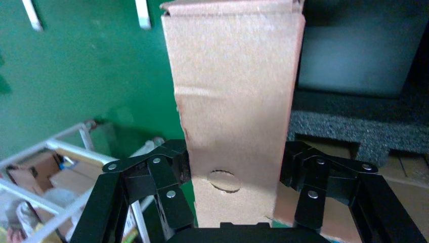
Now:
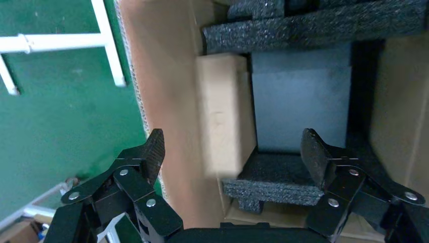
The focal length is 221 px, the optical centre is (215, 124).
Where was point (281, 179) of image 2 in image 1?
[325, 111]
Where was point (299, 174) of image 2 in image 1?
[346, 108]
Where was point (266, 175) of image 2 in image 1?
[307, 108]
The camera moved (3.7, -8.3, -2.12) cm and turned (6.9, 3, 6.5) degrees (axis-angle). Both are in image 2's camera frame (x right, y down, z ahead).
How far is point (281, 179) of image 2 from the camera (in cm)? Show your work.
Same point in image 1: (325, 111)
Lens distortion: small
With the camera's turn undone = (325, 111) rotated by (-6.9, -3, -6.5) degrees = (310, 126)
Parallax in y = 126 - 179 = -53 px
Pixels from centre = 126 - 124 = 2 px
Depth = (focal length · move down - pixels from centre · move ahead) / parallax = (221 · (-8.3) - 2 · (-2.12)) / (-53) = (-1834.3 - (-4.24)) / (-53) = -1830.06 / (-53) = 34.5 cm
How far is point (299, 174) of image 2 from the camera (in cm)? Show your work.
Same point in image 1: (346, 108)
Lens distortion: small
With the camera's turn undone = (346, 108) rotated by (-6.9, -3, -6.5) degrees = (329, 121)
Parallax in y = 121 - 174 = -53 px
Pixels from centre = 121 - 124 = -3 px
Depth = (focal length · move down - pixels from centre · move ahead) / parallax = (221 · (-8.3) - (-3) · (-2.12)) / (-53) = (-1834.3 - 6.36) / (-53) = -1840.66 / (-53) = 34.7 cm
